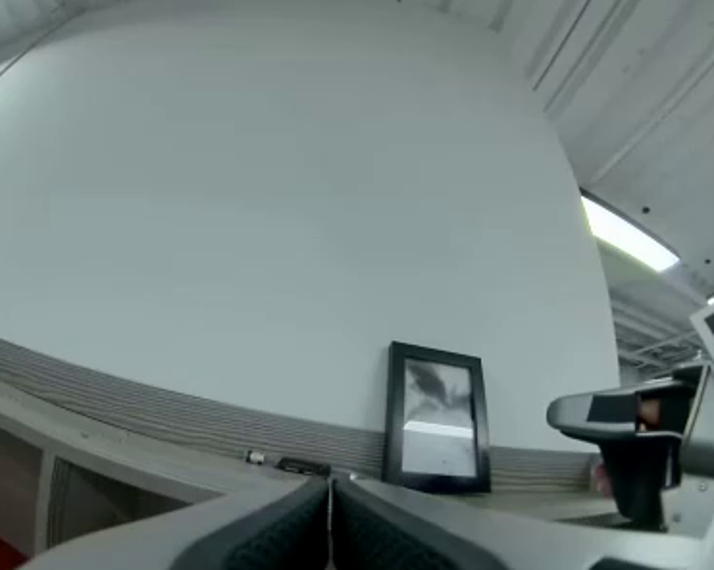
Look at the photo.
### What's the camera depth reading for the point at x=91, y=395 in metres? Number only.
0.222

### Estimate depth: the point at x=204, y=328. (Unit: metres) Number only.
0.289

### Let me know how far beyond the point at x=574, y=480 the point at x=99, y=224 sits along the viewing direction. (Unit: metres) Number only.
0.050

